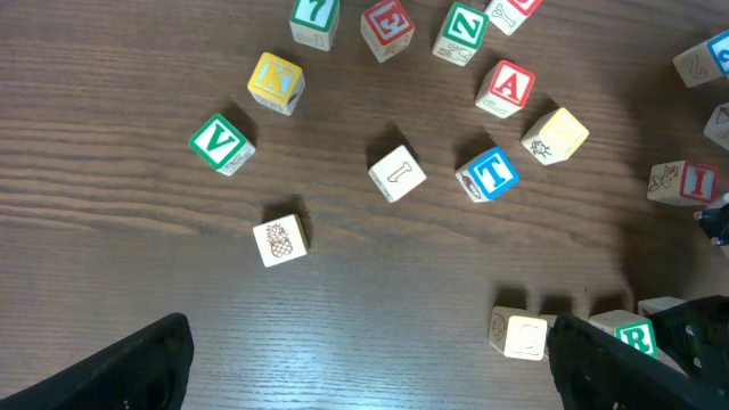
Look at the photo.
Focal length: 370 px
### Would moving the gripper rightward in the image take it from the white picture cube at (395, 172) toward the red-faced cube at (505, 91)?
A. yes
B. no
A

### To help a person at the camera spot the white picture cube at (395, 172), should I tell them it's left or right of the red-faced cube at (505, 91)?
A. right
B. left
B

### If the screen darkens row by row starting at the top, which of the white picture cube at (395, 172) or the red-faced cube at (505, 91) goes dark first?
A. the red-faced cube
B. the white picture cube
A

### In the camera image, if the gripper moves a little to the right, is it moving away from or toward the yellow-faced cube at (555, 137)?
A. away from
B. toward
B

